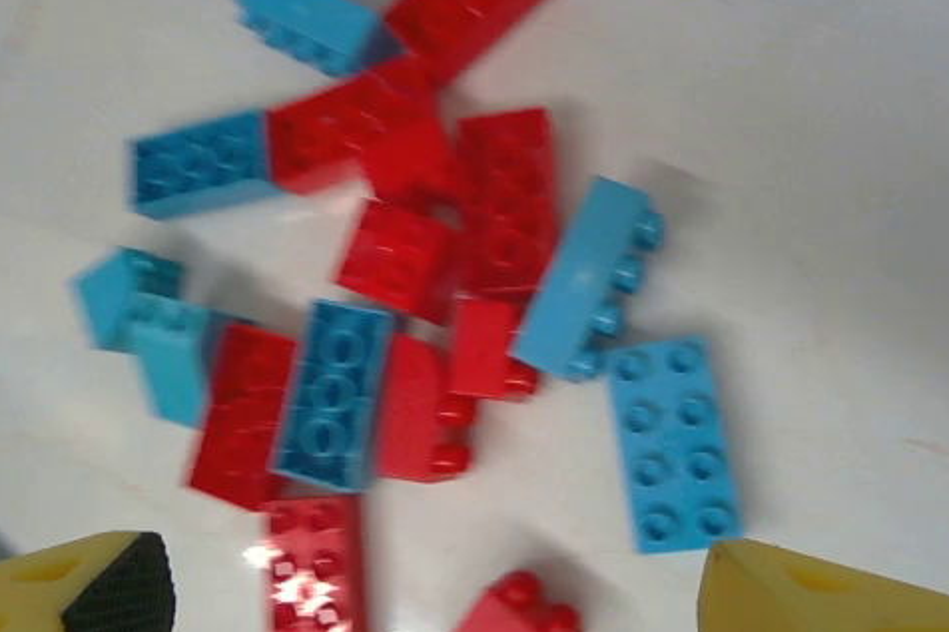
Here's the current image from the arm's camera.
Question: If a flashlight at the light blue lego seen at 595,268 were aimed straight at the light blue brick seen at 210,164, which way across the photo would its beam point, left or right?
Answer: left

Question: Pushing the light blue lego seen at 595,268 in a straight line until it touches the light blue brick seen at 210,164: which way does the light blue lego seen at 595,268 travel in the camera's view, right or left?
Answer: left

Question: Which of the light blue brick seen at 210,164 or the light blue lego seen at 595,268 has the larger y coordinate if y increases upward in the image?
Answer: the light blue brick

